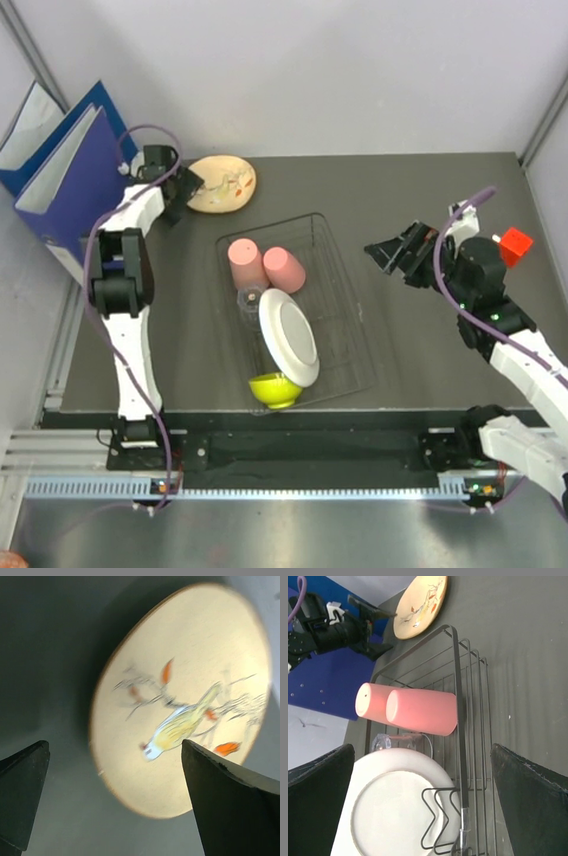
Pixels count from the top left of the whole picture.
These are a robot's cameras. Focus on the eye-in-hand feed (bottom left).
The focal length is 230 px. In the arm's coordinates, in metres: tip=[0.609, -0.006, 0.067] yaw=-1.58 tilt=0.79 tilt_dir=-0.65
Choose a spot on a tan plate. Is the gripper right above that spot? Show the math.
Tan plate: pixel (186, 692)
Spot straight below the gripper: (102, 738)
Error right in the picture: about 0.090 m
Error up in the picture: about 0.024 m
Picture right, in the arm's axes = (cos(yaw), sin(yaw)) = (cos(-1.58), sin(-1.58)) = (-0.009, -1.000)
Picture up, in the arm's axes = (-sin(yaw), cos(yaw)) = (1.000, -0.009)
Move = error right * picture right + error up * picture up = 0.090 * (-0.009, -1.000) + 0.024 * (1.000, -0.009) = (0.023, -0.090) m
Target = tip + move = (0.609, -0.006) + (0.023, -0.090) = (0.632, -0.096) m
Length of the move = sqrt(0.023^2 + (-0.090)^2) = 0.093 m
Lined up (within 0.02 m)? 0.093 >= 0.02, so no
